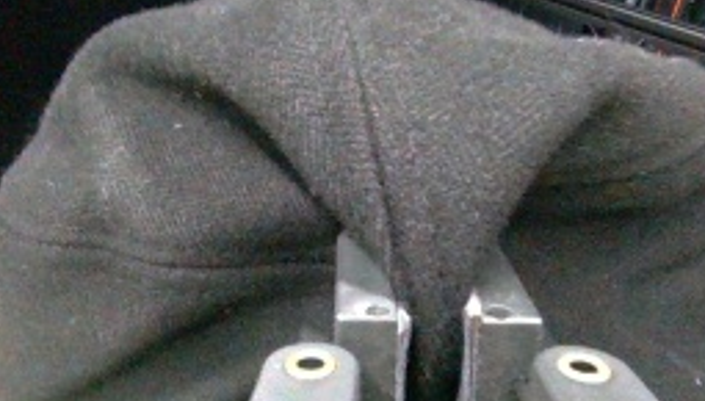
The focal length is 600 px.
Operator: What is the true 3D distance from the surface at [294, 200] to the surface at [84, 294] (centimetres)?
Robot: around 4.1 cm
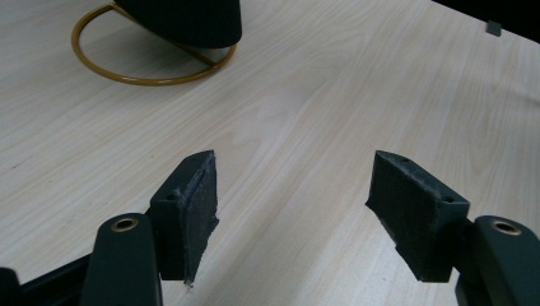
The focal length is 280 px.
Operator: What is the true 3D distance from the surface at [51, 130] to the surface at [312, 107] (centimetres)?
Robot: around 21.3 cm
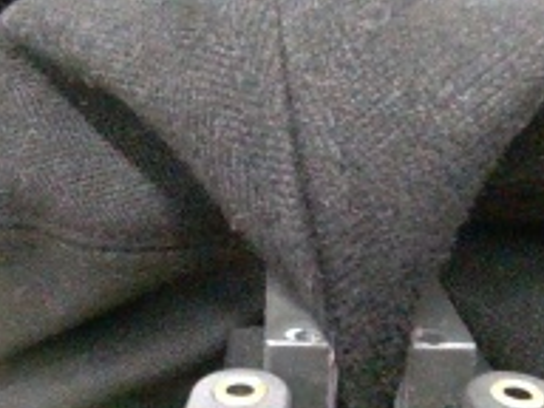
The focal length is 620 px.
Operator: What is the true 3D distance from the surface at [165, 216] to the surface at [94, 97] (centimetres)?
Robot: around 2.3 cm
